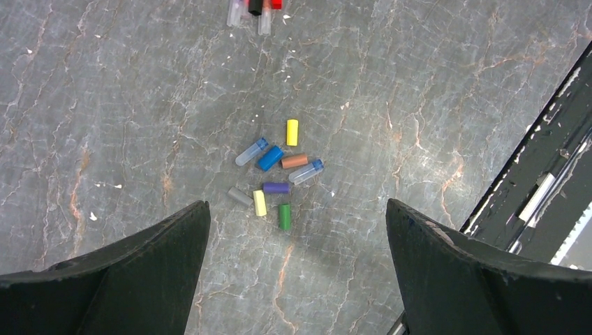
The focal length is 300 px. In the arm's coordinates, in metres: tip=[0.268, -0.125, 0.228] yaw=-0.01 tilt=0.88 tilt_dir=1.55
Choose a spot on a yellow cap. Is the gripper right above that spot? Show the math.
Yellow cap: pixel (292, 122)
Going straight down, the gripper lands at: (296, 183)
Offset right in the picture ≈ -0.004 m
Offset up in the picture ≈ 0.073 m
Picture right, in the arm's axes = (cos(yaw), sin(yaw)) = (cos(-0.01), sin(-0.01)) = (1.000, -0.010)
Picture up, in the arm's axes = (-sin(yaw), cos(yaw)) = (0.010, 1.000)
Move = offset right × picture right + offset up × picture up = -0.004 × (1.000, -0.010) + 0.073 × (0.010, 1.000) = (-0.003, 0.073) m
Goal = tip + move = (0.268, -0.125) + (-0.003, 0.073) = (0.265, -0.052) m
Distance to move = √((-0.003)² + 0.073²) = 0.073 m
Lined up (within 0.02 m)? 0.073 ≥ 0.02, so no
